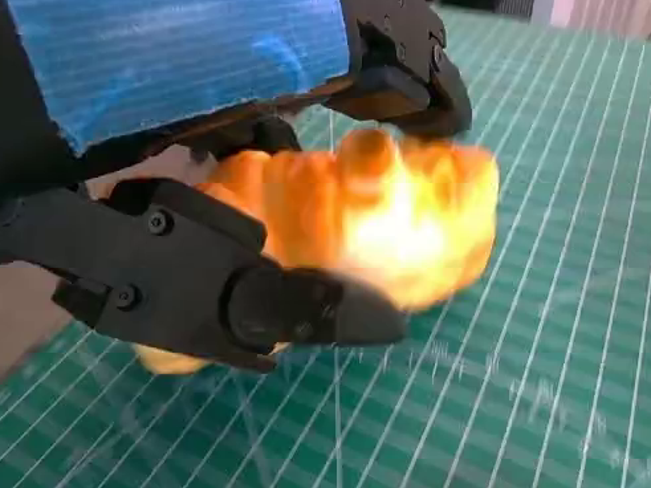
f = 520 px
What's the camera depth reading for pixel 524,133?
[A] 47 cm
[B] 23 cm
B
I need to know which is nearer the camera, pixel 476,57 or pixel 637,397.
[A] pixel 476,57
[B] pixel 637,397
B
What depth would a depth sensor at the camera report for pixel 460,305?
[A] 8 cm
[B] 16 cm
B
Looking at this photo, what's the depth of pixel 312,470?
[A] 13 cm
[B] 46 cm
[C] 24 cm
A
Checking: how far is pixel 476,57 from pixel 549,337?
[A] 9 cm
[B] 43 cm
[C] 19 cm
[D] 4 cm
C
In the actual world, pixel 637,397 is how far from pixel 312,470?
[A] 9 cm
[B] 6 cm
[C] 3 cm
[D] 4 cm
A
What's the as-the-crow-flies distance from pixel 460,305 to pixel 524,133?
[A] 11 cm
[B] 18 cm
A
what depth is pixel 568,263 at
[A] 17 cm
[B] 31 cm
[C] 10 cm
A
